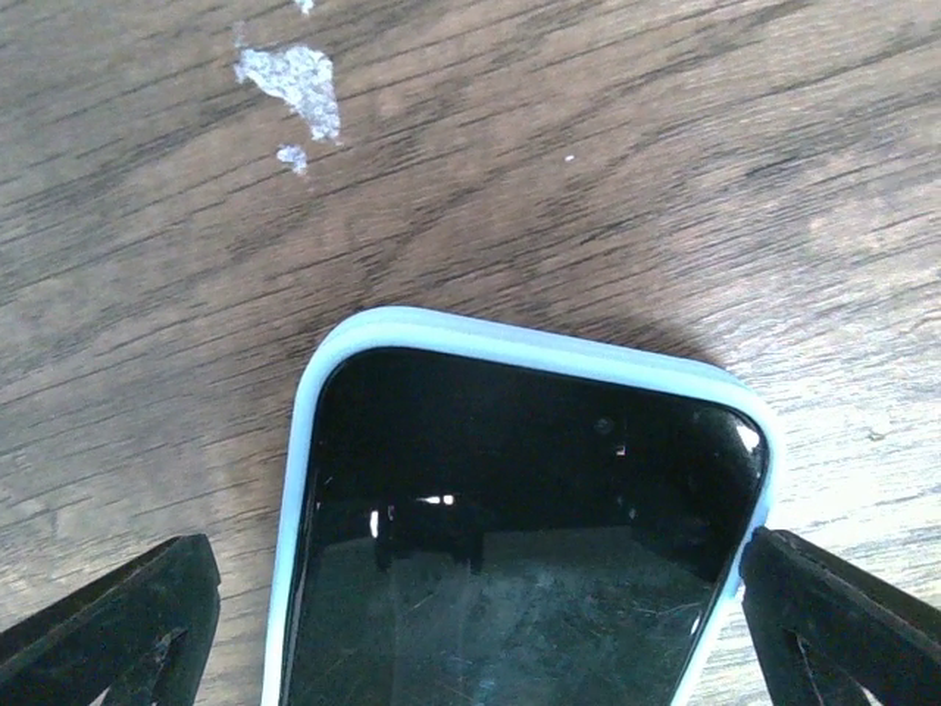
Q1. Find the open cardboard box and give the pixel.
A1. No open cardboard box in view.

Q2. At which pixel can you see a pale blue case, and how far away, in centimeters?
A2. (515,515), 9 cm

